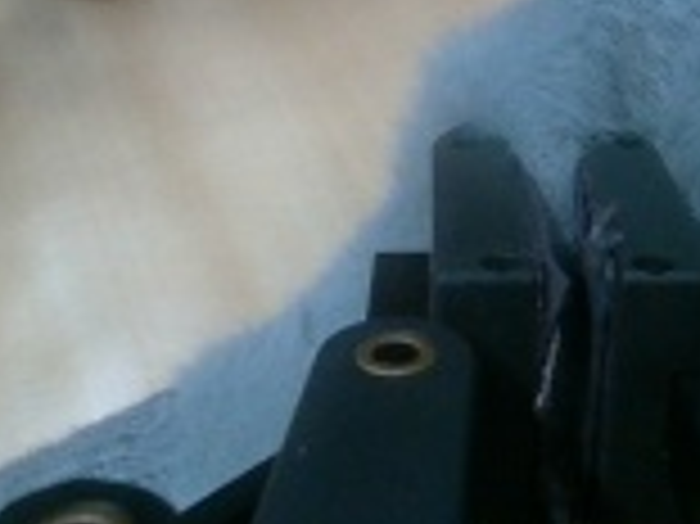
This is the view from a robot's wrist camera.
The spot at (499,458) sits 8.6 cm from the camera.
The spot at (200,359) sits 20.6 cm from the camera.
The spot at (539,264) sits 8.4 cm from the camera.
The spot at (164,286) sits 21.6 cm from the camera.
The spot at (399,42) sits 24.3 cm from the camera.
The spot at (620,97) sits 12.4 cm from the camera.
By my estimate, the spot at (151,6) is 26.2 cm from the camera.
In the real scene, the spot at (399,42) and the spot at (620,97) are separated by 12.5 cm, point to point.
